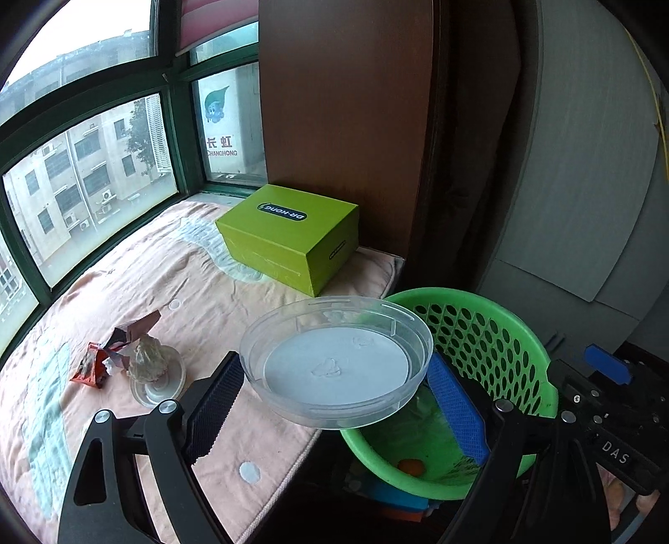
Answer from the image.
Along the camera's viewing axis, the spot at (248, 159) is 0.958 metres out.
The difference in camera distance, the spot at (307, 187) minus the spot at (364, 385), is 0.348 metres.
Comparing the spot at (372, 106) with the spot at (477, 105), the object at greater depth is the spot at (477, 105).
